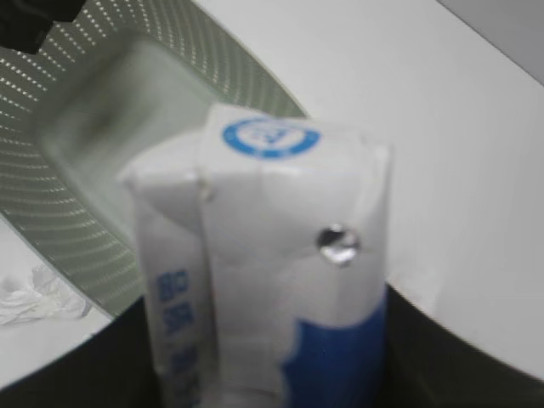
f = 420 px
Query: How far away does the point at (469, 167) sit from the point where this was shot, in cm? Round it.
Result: Approximately 37 centimetres.
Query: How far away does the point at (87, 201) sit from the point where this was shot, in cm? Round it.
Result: Approximately 33 centimetres.
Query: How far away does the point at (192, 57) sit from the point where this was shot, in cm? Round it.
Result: Approximately 34 centimetres.
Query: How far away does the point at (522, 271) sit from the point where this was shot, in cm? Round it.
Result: Approximately 36 centimetres.
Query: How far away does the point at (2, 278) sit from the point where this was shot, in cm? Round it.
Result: Approximately 33 centimetres.
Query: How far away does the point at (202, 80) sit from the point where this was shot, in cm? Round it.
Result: Approximately 35 centimetres.
